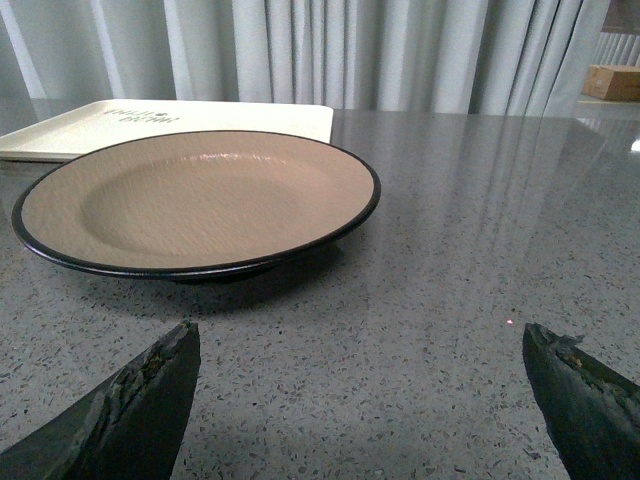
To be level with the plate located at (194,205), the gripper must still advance 0.189 metres.
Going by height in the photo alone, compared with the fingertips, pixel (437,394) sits lower.
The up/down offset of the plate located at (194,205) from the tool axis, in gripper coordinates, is 0.051 metres down.
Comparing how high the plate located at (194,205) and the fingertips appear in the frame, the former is higher.
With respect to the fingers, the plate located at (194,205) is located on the left.
